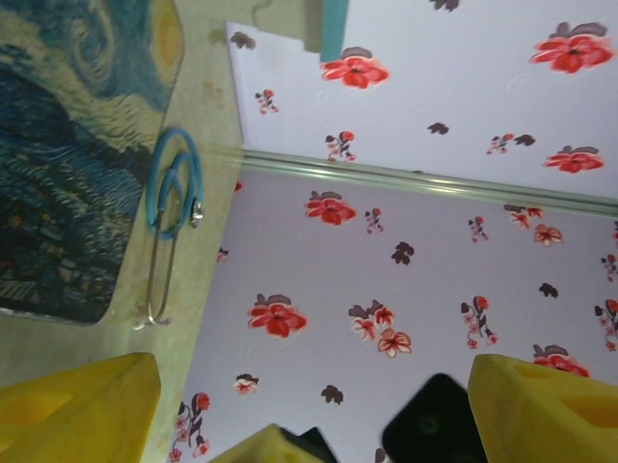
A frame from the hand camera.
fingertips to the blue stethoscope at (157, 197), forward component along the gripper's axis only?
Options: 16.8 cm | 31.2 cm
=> 31.2 cm
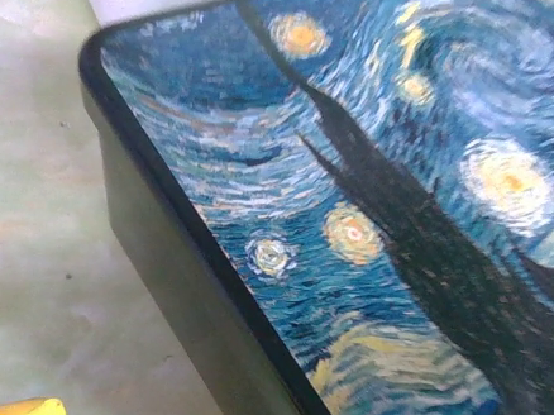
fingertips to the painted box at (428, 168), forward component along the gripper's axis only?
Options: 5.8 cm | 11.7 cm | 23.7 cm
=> 5.8 cm
